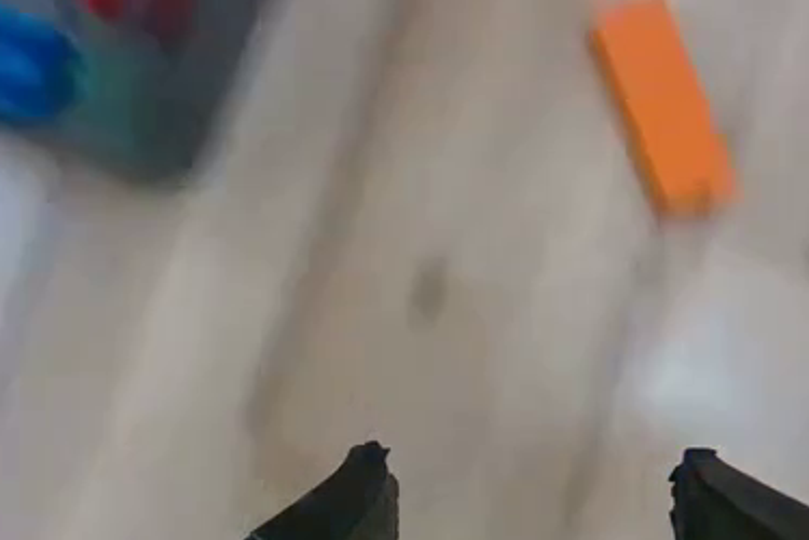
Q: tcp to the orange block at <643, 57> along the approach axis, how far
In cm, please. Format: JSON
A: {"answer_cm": 15.4}
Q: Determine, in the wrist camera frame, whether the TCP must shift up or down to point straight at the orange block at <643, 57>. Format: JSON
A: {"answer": "up"}
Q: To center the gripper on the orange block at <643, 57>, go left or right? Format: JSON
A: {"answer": "right"}
